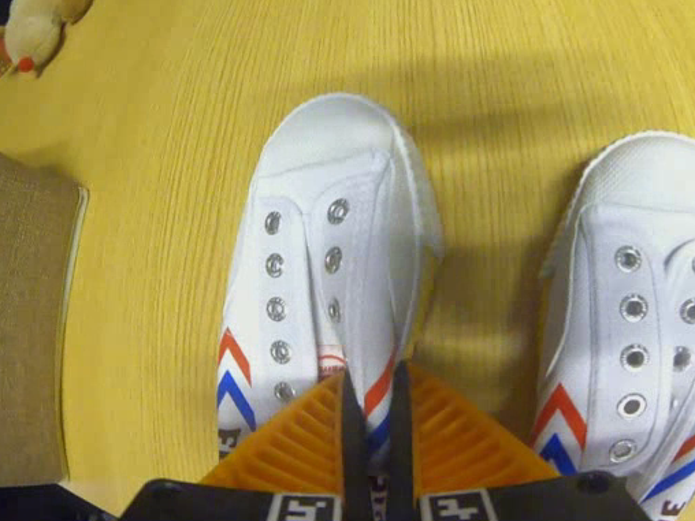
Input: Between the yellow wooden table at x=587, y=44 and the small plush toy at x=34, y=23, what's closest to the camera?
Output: yellow wooden table
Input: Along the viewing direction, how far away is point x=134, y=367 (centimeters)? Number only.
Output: 24.8
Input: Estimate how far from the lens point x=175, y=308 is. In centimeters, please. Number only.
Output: 24.3
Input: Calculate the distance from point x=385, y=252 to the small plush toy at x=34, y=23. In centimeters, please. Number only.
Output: 51.2
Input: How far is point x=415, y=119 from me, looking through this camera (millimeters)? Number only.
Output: 212
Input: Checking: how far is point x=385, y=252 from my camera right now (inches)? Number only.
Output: 5.7
